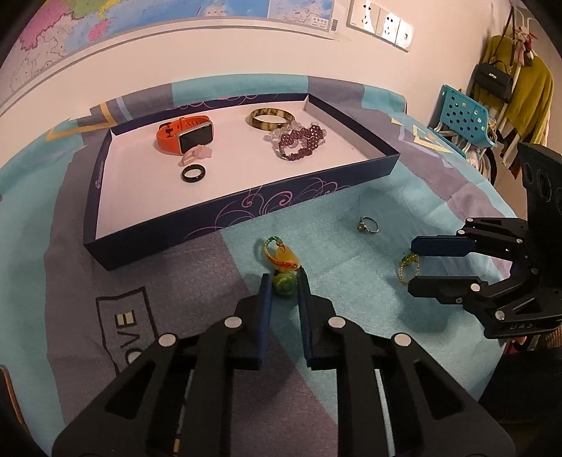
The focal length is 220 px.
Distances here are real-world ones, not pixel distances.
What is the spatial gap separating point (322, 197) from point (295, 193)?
35 millimetres

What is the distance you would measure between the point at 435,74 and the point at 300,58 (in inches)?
23.34

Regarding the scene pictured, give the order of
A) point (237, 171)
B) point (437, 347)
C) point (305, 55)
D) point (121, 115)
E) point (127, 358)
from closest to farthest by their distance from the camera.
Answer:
point (127, 358)
point (437, 347)
point (237, 171)
point (121, 115)
point (305, 55)

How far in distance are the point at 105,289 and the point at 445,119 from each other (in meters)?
1.057

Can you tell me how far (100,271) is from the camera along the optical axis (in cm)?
11.0

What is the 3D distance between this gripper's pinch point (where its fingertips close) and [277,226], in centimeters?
4.6

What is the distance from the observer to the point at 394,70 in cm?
42.6

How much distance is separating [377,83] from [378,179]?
422mm

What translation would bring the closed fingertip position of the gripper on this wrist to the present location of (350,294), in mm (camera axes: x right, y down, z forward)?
(44, 10, 2)

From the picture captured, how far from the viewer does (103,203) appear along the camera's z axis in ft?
0.477

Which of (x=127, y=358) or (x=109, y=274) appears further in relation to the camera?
(x=109, y=274)

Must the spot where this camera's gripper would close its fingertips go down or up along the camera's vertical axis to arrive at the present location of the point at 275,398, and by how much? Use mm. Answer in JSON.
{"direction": "down", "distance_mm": 55}

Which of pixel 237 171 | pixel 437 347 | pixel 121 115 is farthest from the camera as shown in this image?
pixel 121 115

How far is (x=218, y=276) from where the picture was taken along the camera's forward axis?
12.8 cm

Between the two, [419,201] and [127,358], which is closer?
[127,358]

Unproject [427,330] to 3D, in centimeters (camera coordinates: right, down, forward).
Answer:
(10.5, 7.6, 11.8)

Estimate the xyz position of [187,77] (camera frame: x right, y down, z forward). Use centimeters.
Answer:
(-15.6, -24.3, 26.5)

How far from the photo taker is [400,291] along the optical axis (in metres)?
0.138

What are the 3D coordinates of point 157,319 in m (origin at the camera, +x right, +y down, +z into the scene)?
(-0.074, 0.054, 0.103)

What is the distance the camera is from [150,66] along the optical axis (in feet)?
0.712

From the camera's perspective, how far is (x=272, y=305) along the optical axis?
0.401ft

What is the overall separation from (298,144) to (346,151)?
0.063m

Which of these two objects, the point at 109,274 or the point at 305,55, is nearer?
the point at 109,274

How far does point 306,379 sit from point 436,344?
101 millimetres

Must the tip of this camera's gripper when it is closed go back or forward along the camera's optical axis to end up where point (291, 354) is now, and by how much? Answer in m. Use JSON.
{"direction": "back", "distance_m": 0.026}

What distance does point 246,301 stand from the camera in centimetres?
9.2

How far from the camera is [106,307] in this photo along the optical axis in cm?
9.7
